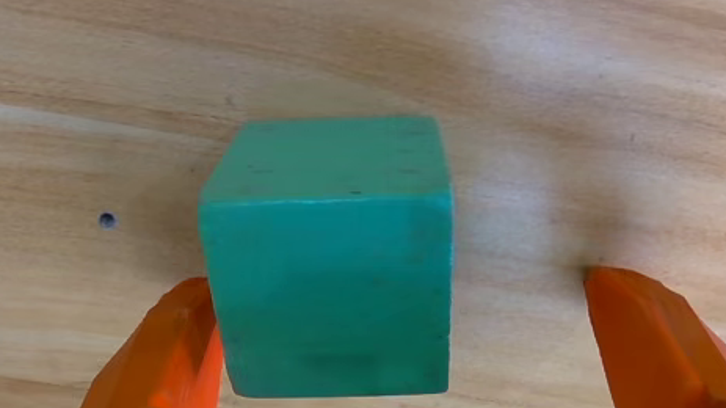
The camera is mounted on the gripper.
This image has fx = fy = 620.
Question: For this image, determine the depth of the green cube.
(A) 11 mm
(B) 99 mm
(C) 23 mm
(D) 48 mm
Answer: (B) 99 mm

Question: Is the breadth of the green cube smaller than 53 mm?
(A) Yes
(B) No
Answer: (A) Yes

